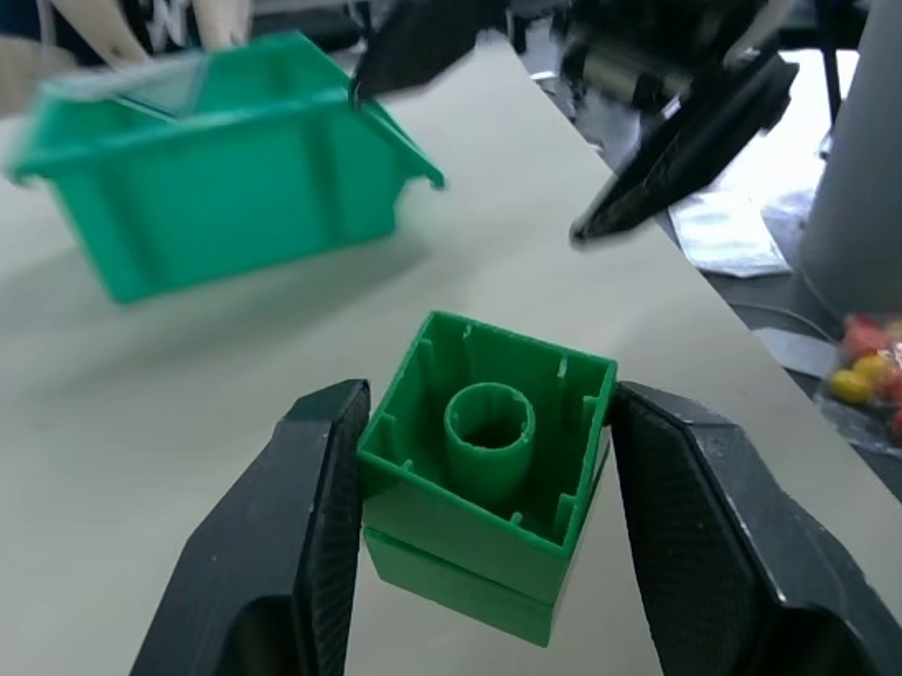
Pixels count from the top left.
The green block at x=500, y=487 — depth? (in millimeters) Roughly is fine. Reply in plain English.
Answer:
Roughly 98 mm.
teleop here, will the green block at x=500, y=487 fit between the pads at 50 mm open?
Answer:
yes
